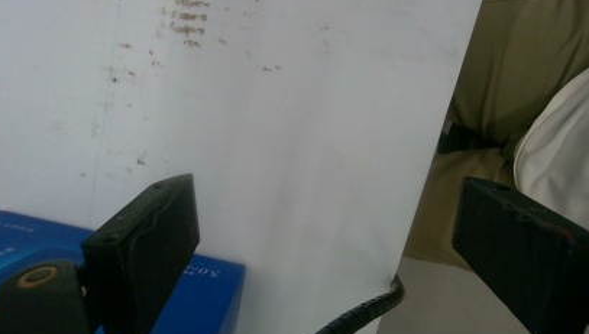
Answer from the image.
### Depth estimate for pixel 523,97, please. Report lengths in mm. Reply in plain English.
From where the picture was taken, pixel 523,97 is about 370 mm away.

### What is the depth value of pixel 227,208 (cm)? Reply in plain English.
The camera sees pixel 227,208 at a depth of 29.3 cm.

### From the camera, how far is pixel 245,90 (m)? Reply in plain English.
Seen from the camera, pixel 245,90 lies at a depth of 0.277 m.

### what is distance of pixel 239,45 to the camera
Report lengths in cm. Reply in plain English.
Looking through the camera, pixel 239,45 is about 27.2 cm away.

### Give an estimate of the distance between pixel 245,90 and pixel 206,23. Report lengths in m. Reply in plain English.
Pixel 245,90 and pixel 206,23 sit about 0.065 m from each other.

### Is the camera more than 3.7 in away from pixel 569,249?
No

